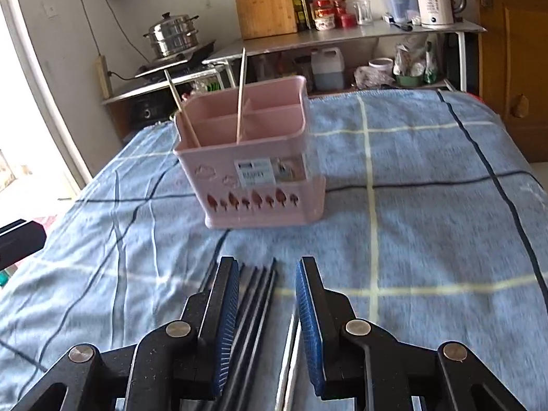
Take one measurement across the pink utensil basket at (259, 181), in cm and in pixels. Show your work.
Real span ≈ 14.4 cm
Edges: (185, 172), (314, 146)
Span in pixels = √((314 - 185)² + (172 - 146)²) = 132 px
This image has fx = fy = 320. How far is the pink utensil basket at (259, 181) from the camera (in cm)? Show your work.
Depth = focal length · real span / span in pixels = 320 · 14.4 / 132 = 34.9 cm
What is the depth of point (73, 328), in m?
0.293
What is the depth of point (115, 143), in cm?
164.5
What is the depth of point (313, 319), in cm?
8.6
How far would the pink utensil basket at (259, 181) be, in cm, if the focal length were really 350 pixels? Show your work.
Depth = focal length · real span / span in pixels = 350 · 14.4 / 132 = 38.2 cm
